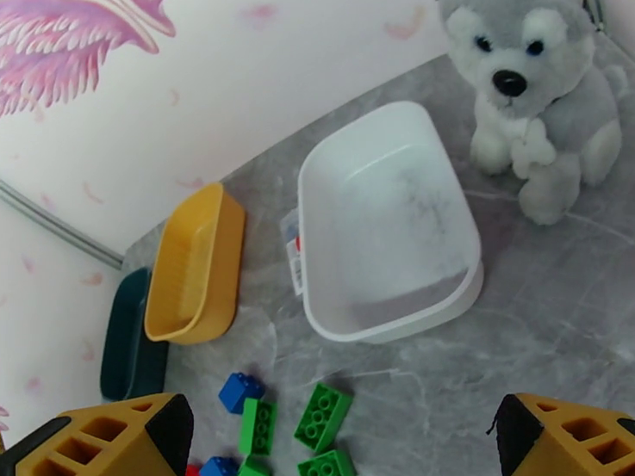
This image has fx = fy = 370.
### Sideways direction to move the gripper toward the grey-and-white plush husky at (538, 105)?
right

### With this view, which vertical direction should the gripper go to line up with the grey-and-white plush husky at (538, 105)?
up

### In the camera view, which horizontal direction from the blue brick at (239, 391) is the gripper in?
right

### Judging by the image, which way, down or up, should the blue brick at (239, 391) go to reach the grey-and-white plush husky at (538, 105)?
up

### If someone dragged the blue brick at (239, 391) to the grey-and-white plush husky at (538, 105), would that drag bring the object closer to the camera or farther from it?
closer

